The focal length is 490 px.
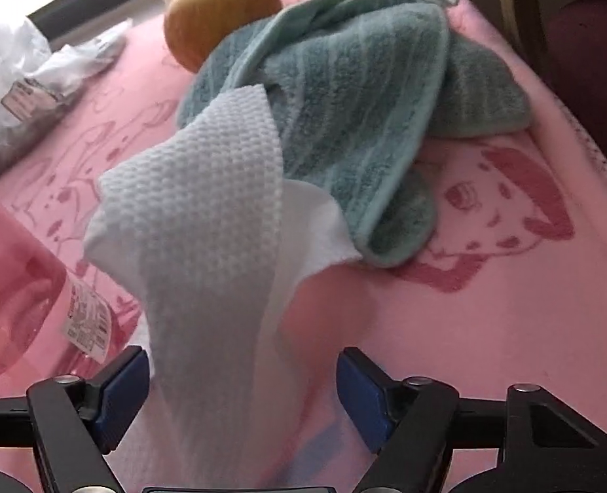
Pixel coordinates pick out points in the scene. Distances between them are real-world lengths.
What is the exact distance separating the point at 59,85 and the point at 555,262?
0.378 meters

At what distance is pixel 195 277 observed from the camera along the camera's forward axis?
0.122m

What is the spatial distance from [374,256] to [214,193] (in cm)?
8.3

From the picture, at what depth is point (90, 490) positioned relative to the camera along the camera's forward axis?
5.7 cm

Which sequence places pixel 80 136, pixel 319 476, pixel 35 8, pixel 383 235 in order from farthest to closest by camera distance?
pixel 35 8, pixel 80 136, pixel 383 235, pixel 319 476

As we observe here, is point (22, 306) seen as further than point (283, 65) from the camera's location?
No

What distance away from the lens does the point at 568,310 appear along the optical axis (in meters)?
0.168

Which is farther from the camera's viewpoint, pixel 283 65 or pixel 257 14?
pixel 257 14

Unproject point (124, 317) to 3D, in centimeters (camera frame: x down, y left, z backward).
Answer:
(3.4, 8.4, -21.8)

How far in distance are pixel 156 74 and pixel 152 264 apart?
0.977 feet

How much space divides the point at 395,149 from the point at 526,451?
146 mm

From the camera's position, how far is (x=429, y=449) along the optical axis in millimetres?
73

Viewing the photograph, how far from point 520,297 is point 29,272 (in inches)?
7.37

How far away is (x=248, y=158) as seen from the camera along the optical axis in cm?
13.0

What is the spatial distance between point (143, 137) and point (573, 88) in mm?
281

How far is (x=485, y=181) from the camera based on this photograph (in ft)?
0.688

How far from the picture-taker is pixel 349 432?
16.0 centimetres

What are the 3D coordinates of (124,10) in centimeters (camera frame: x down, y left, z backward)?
(-27.0, 19.5, -48.2)

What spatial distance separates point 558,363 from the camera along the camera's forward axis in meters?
0.157

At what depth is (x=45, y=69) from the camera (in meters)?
0.349

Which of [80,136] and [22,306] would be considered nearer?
[22,306]

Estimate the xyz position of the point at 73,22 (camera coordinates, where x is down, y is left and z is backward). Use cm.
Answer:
(-27.1, 26.6, -49.3)

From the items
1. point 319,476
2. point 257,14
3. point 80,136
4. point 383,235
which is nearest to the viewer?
point 319,476
